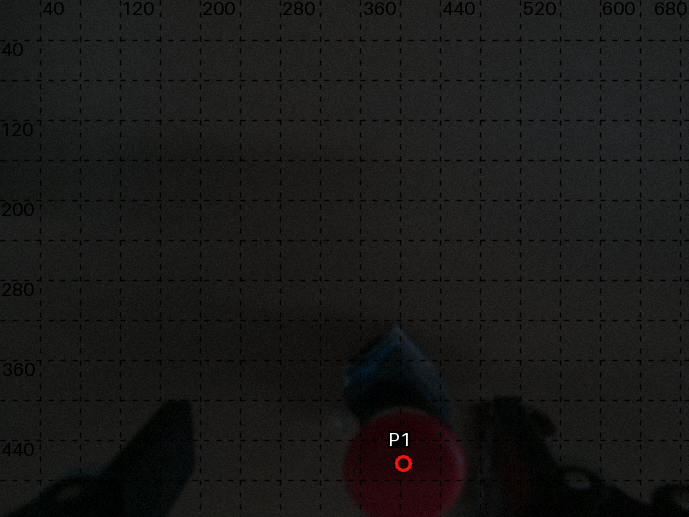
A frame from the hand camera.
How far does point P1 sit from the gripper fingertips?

about 24 mm

